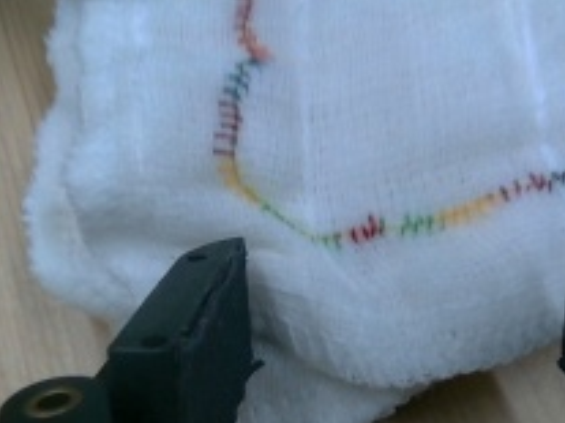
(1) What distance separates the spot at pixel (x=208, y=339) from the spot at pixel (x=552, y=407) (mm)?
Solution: 80 mm.
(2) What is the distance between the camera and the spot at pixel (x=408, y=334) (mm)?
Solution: 104 mm.
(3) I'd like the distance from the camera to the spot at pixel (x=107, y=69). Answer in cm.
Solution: 11 cm.
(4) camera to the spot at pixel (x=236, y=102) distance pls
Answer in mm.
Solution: 109 mm.
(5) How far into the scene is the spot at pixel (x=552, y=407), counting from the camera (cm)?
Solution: 11 cm.
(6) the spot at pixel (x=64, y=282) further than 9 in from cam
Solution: Nope.
